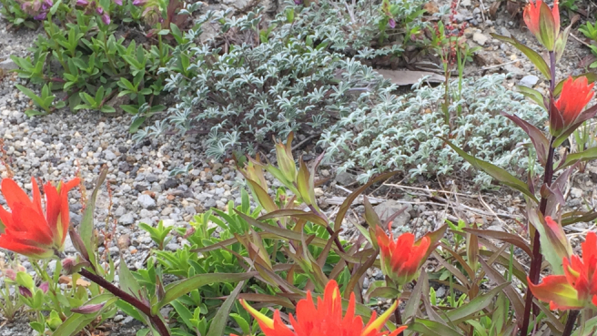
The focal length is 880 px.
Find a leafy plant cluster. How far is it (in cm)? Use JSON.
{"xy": [427, 130], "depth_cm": 71.4}
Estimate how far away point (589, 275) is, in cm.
31.8
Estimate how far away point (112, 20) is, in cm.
86.6
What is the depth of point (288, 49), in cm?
78.3
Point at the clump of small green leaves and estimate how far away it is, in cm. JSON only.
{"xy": [261, 86], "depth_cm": 76.3}
